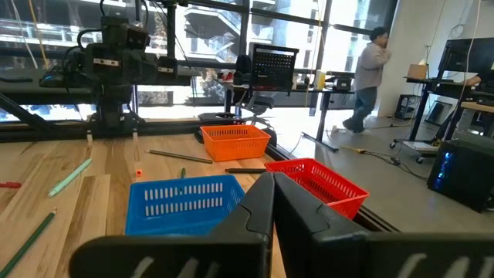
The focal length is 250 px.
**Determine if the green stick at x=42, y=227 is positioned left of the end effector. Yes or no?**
yes

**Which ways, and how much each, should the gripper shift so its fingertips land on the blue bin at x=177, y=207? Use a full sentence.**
Expressed in the hand's own frame, the displacement to the blue bin is 121mm to the left, 170mm down and 218mm forward.

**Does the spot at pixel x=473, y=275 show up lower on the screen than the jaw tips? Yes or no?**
Yes.

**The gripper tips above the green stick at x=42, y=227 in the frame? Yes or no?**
Yes.

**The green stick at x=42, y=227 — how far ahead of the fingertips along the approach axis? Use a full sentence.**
The fingertips would draw even with the green stick at x=42, y=227 after a forward move of 166mm.

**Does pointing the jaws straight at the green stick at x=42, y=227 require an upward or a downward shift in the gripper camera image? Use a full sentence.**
As shown by the wrist cam, the gripper reaches the green stick at x=42, y=227 in aim by moving down.

